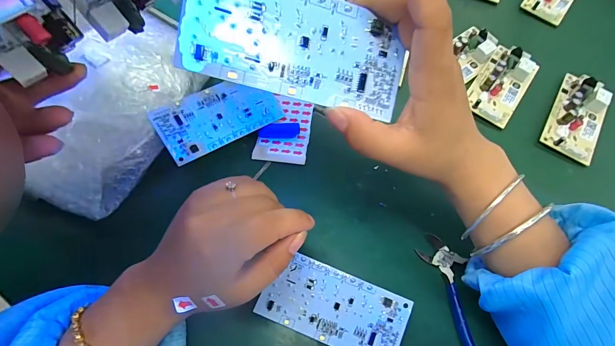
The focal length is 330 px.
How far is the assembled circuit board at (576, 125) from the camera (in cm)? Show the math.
Opposite edges: (593, 77), (562, 154)
Actual size ~ 9.0 cm
Size in the image = sqrt((593 - 562)**2 + (154 - 77)**2) = 83 px
Depth = focal length * actual size / size in the image = 330 * 9.0 / 83 = 35.8 cm
